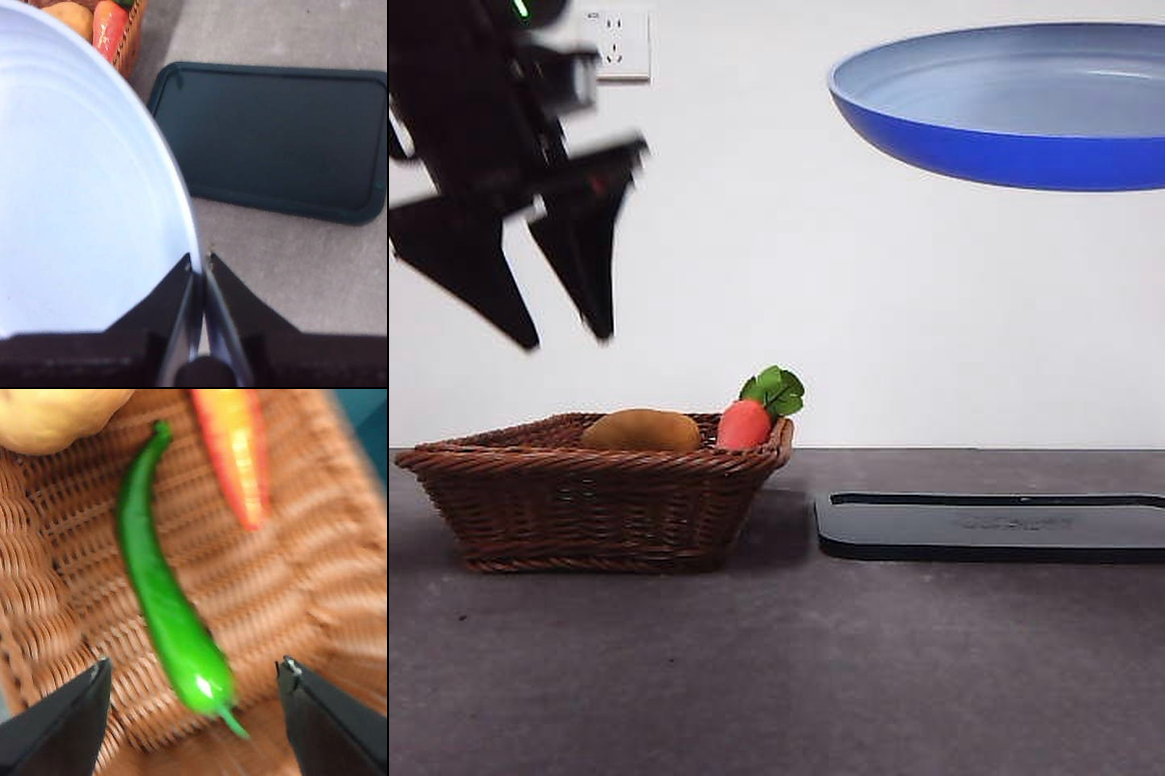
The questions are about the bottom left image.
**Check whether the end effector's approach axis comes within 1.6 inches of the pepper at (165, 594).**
Yes.

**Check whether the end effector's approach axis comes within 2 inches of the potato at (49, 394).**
No.

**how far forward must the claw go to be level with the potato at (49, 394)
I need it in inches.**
That'd be 4.7 inches.

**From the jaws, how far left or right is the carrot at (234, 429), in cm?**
Close to 1.9 centimeters right.

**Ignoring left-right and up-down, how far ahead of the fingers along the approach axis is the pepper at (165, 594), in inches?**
3.9 inches ahead.

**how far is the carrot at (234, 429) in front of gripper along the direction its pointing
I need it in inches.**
I'd say 5.5 inches.

